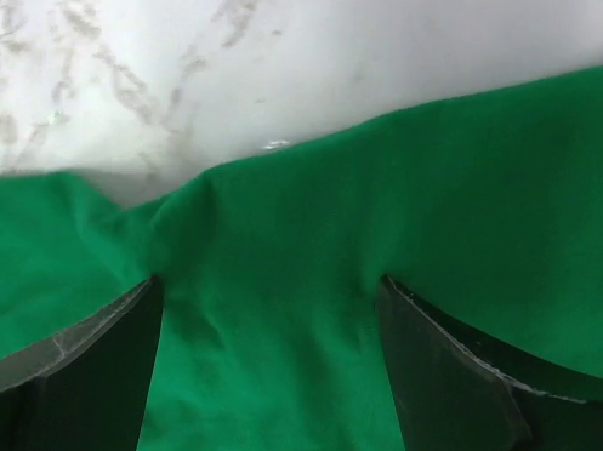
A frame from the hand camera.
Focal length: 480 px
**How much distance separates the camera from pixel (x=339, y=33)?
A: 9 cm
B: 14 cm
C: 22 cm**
B: 14 cm

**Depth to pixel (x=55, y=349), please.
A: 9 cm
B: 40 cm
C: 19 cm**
A: 9 cm

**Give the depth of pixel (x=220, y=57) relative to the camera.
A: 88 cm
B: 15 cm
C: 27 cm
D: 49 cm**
B: 15 cm

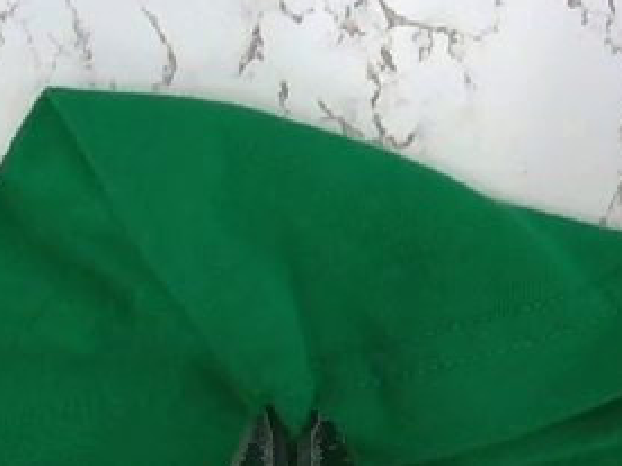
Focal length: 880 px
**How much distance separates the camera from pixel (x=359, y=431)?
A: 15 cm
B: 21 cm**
A: 15 cm

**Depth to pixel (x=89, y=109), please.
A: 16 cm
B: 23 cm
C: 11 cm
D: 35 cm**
A: 16 cm

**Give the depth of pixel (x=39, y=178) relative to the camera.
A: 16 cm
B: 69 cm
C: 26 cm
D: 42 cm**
A: 16 cm

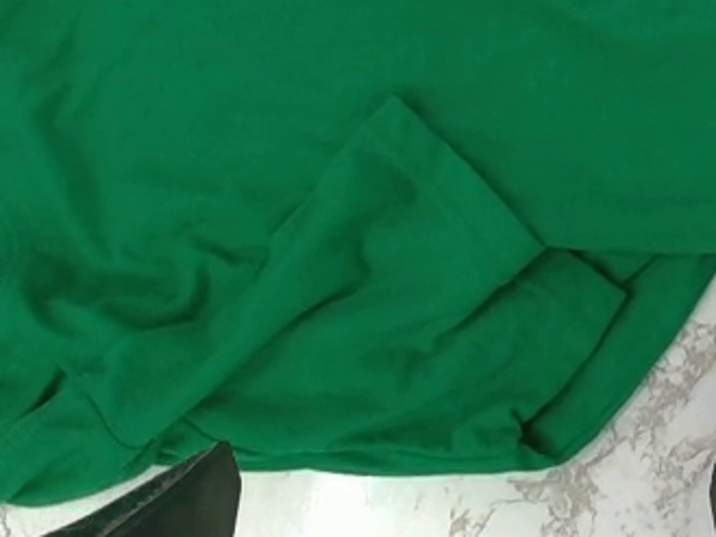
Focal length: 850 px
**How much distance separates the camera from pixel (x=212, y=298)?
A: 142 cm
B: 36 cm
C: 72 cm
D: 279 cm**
B: 36 cm

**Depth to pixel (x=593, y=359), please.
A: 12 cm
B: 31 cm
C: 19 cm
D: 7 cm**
B: 31 cm

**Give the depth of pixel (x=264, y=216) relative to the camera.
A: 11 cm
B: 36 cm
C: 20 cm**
B: 36 cm

